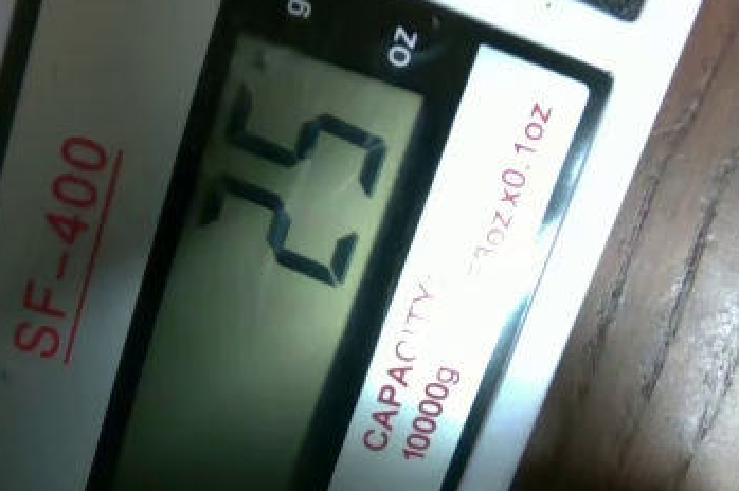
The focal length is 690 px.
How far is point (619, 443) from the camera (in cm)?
9.2
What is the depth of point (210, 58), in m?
0.068
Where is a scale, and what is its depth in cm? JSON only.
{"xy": [164, 210], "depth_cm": 7.0}
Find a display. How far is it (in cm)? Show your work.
Position in the image: (310, 130)
Edges: (170, 276), (344, 329)
Apparent span = √((344 - 170)² + (329 - 276)²) = 182 px
Physical span ≈ 1.9 cm
Distance from the camera = focal length × physical span / apparent span = 690 × 1.9 / 182 = 7.2 cm
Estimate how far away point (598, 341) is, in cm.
8.9
